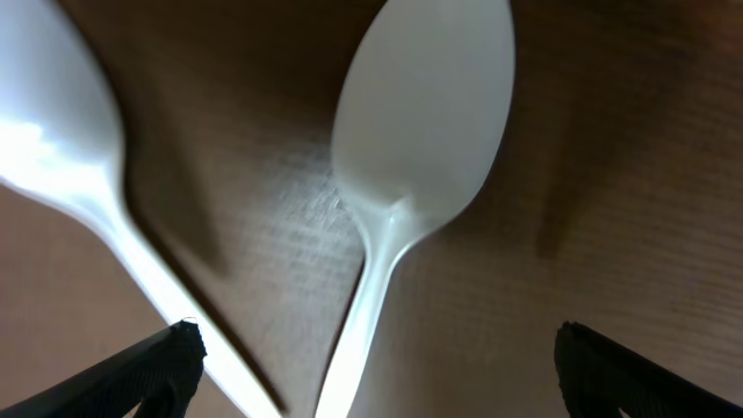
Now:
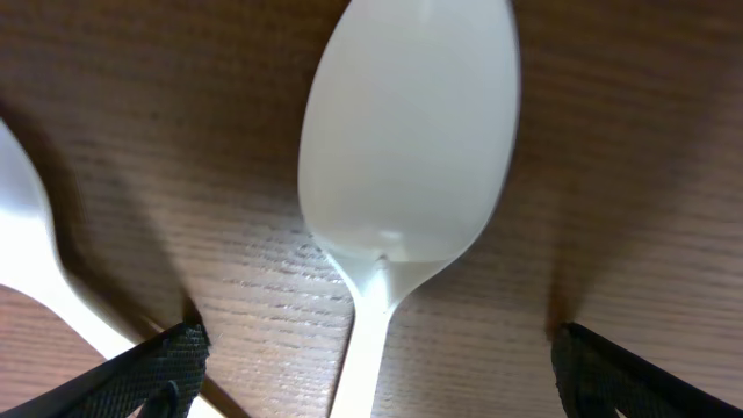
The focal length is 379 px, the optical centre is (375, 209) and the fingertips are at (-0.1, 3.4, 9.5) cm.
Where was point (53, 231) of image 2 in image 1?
[118, 170]
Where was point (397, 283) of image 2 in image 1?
[405, 235]
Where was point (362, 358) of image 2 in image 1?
[365, 313]
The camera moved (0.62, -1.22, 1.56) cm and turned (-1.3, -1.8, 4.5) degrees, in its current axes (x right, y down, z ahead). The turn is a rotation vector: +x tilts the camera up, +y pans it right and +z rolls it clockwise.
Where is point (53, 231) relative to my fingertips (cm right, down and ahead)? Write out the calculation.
Same point in image 1: (118, 170)
Lens distortion: small
Corrected for the turn = (118, 170) rotated by (1.3, 1.8, -4.5) degrees = (132, 182)
Parallax in x = 132 - 53 = 79 px
Pixels from centre = 132 - 375 = -243 px
Depth = (focal length · move right - pixels from centre · move ahead) / parallax = (379 · 0.62 - (-243) · 1.56) / 79 = (234.98 - (-379.08)) / 79 = 614.06 / 79 = 7.8 cm
Right of the camera = (x - centre x) · depth / focal length = (53 - 375) · 7.8 / 379 = -6.6 cm
Down from the camera = (y - centre y) · depth / focal length = (231 - 209) · 7.8 / 379 = 0.5 cm
From the fingertips = (right, down, depth) - fingertips = (-6.6, 0.5, 7.8) - (-0.1, 3.4, 9.5) = (-6.5, -2.9, -1.7) cm
Would closing now pinch that exact spot? no
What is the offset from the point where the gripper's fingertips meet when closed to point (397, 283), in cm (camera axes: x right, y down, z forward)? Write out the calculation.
Same point in image 1: (405, 235)
Lens distortion: small
Corrected for the turn = (405, 235) rotated by (1.3, 1.8, -4.5) degrees = (419, 224)
Parallax in y = 224 - 283 = -59 px
Pixels from centre = 224 - 209 = 15 px
Depth = (focal length · move down - pixels from centre · move ahead) / parallax = (379 · (-1.22) - 15 · 1.56) / (-59) = (-462.38 - 23.4) / (-59) = -485.78 / (-59) = 8.2 cm
Right of the camera = (x - centre x) · depth / focal length = (397 - 375) · 8.2 / 379 = 0.5 cm
Down from the camera = (y - centre y) · depth / focal length = (283 - 209) · 8.2 / 379 = 1.6 cm
From the fingertips = (right, down, depth) - fingertips = (0.5, 1.6, 8.2) - (-0.1, 3.4, 9.5) = (0.6, -1.8, -1.3) cm
Would closing now pinch that exact spot? no
